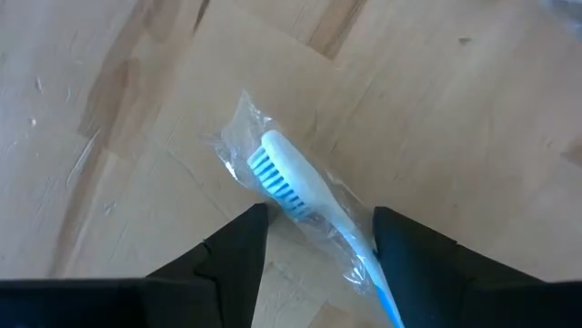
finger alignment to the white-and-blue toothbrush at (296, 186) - Left: 0.9cm, up: 1.8cm
